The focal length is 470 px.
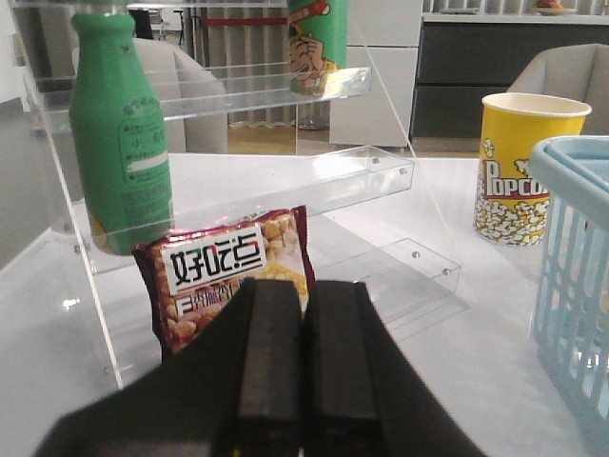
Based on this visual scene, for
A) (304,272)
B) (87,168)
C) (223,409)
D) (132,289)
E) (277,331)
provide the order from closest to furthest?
(223,409) → (277,331) → (87,168) → (304,272) → (132,289)

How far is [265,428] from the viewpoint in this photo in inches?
2.74

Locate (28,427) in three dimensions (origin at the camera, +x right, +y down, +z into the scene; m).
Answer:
(-0.202, 0.160, 0.342)

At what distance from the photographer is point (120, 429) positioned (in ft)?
0.196

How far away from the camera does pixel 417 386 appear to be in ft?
0.254

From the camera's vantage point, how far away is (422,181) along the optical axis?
0.819m

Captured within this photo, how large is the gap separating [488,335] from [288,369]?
0.415 meters

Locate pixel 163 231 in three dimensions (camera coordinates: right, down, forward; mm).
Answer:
(-110, 19, 362)

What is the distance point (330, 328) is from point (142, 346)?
377mm

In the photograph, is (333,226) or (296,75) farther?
(333,226)

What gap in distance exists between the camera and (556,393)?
37.8 cm

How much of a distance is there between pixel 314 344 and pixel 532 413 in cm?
34.9

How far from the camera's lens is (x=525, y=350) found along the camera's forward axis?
42.5 cm

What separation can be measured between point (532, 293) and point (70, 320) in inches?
18.70

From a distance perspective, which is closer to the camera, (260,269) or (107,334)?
(107,334)

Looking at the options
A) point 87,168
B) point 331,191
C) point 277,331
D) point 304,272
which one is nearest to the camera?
point 277,331

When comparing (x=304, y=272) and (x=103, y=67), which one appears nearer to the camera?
(x=103, y=67)

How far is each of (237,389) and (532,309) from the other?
48.1cm

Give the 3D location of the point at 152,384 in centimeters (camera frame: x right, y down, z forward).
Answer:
(-2.3, 2.6, 7.0)

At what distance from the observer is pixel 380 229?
0.645 meters

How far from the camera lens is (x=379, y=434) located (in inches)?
2.71

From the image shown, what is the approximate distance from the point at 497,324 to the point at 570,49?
1502 mm

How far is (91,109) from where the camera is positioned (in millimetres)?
323
